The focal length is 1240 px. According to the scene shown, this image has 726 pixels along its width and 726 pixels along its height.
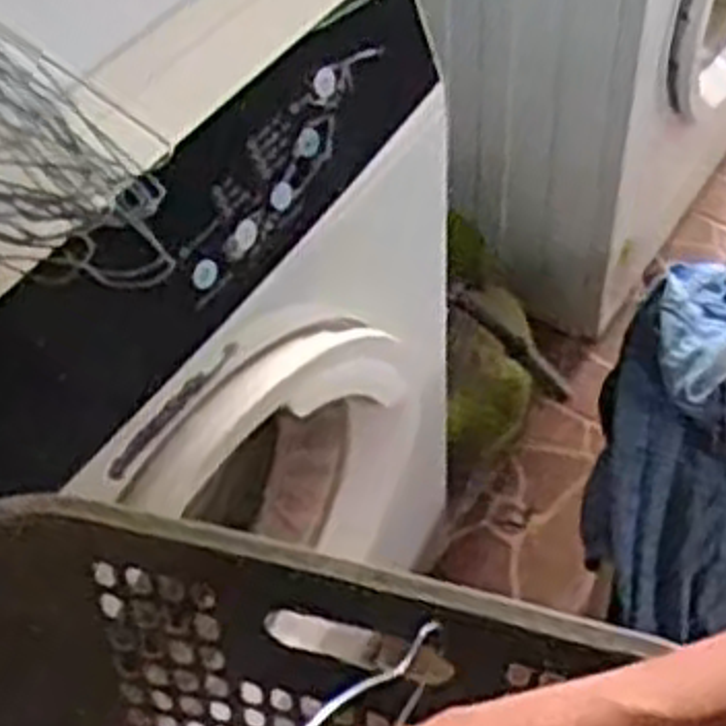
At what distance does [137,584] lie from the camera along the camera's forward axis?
632 mm

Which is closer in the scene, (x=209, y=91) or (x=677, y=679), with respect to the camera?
(x=677, y=679)

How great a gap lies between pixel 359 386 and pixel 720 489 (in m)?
0.34

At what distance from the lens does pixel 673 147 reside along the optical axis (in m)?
1.73

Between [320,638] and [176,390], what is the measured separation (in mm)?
224

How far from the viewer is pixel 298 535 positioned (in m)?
1.04

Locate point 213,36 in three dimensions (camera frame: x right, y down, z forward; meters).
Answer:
(-0.100, -0.219, 0.832)

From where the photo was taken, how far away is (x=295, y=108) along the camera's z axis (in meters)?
0.77

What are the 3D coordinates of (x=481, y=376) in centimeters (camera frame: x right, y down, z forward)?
(13.5, 1.5, 140.9)

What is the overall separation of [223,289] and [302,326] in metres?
0.12

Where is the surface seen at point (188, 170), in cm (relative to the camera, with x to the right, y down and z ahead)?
(-10.1, -11.4, 73.8)

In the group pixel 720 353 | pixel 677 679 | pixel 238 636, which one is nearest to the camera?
pixel 677 679

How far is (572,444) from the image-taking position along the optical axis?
59.40 inches

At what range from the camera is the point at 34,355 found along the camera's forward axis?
0.67 m

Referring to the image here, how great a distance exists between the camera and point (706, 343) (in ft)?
3.44

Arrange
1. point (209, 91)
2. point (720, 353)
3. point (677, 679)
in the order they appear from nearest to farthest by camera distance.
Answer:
point (677, 679), point (209, 91), point (720, 353)

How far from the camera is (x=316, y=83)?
0.78 meters

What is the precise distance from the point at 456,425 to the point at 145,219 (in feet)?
2.69

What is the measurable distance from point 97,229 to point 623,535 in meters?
0.61

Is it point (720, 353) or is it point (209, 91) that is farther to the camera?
point (720, 353)

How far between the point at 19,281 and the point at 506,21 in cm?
88.6

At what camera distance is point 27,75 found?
696mm
